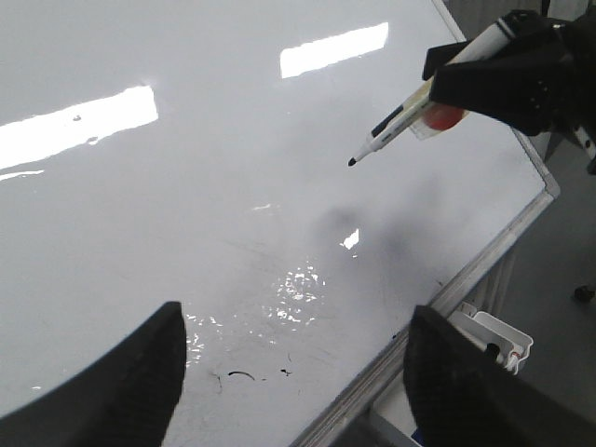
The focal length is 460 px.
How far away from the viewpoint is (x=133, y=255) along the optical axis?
0.893ft

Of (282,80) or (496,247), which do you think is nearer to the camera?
(282,80)

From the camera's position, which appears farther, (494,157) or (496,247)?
(494,157)

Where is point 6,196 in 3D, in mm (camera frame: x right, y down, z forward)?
(-154, -4, 245)

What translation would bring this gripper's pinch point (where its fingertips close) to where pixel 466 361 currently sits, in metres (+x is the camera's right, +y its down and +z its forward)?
(0.032, -0.004, -0.030)

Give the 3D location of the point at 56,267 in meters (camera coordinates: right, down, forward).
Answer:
(-0.130, 0.034, 0.248)

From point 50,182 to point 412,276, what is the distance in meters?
0.29

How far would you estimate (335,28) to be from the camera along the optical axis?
45.3 centimetres

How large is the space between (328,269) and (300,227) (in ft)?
0.13

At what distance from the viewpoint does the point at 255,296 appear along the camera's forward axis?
0.31 meters

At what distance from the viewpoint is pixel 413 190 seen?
44.4cm

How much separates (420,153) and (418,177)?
30mm

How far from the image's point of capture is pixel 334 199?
379mm

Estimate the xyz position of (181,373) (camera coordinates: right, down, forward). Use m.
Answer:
(-0.028, 0.040, 0.109)

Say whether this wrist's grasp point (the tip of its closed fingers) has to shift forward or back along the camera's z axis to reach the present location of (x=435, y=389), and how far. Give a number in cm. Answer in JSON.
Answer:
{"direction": "back", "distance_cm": 2.1}

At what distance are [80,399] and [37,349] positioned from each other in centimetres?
19.3

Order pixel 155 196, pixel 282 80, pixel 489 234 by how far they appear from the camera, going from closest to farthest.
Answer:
pixel 155 196 → pixel 282 80 → pixel 489 234

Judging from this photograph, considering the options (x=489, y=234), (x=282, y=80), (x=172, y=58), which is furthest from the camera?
(x=489, y=234)

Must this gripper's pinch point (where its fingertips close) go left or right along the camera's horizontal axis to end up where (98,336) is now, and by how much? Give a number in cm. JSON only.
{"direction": "left", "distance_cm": 10.7}

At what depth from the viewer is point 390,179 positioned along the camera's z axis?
42.9 cm

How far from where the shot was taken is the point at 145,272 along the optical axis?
0.27m

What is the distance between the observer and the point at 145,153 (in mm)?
296

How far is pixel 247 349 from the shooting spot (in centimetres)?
29.3

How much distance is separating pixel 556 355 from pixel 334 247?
1420 mm

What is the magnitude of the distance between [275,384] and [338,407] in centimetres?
5.2

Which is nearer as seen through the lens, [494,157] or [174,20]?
[174,20]

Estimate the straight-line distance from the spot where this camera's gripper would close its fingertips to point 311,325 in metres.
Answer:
0.22
